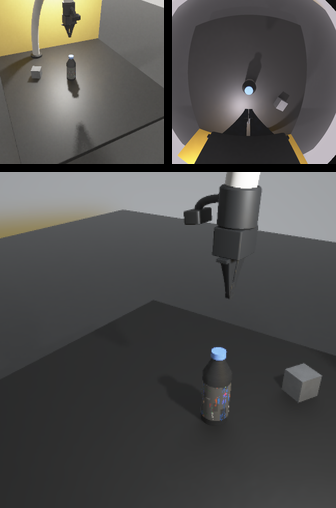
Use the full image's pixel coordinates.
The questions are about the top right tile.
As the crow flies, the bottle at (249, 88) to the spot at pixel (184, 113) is two hundred thirty-nine centimetres.
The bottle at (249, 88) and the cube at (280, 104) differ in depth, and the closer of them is the bottle.
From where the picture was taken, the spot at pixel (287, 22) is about thirty-seven centimetres away.
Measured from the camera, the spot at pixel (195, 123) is one hundred twenty-three centimetres away.
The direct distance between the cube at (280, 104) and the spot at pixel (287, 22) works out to sixty-two centimetres.
